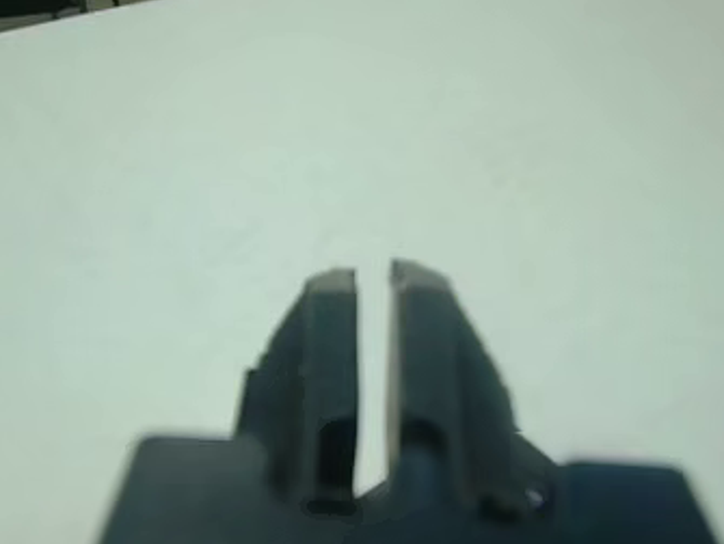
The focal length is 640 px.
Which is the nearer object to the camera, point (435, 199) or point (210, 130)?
point (435, 199)

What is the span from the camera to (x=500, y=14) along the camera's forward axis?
1.657 ft

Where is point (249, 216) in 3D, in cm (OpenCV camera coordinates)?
(-5.2, -2.5, 30.0)

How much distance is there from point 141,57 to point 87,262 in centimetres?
23.9

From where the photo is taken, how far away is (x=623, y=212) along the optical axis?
0.947 ft

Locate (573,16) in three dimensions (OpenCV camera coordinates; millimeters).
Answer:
(158, -190, 494)

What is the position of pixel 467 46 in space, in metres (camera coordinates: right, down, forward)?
(0.073, -0.155, 0.455)

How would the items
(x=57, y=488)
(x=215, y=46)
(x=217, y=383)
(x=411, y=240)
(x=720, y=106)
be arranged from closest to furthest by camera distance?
(x=57, y=488)
(x=217, y=383)
(x=411, y=240)
(x=720, y=106)
(x=215, y=46)

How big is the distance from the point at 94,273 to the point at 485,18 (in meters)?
0.36

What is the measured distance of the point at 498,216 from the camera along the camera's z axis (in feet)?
0.95

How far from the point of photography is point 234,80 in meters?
0.42

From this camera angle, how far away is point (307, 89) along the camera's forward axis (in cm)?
40.9

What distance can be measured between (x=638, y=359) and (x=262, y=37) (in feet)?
1.22

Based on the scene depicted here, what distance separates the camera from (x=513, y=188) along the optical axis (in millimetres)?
308

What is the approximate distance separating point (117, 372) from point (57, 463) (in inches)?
1.53

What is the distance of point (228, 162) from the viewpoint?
0.34 m

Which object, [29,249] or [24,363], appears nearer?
[24,363]

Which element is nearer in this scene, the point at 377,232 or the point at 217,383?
the point at 217,383

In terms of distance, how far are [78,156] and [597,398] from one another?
0.29m

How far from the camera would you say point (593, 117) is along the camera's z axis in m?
0.36

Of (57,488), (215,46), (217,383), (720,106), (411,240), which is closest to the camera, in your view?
(57,488)

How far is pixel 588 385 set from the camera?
0.690 ft

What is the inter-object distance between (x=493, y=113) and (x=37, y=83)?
29.5 cm
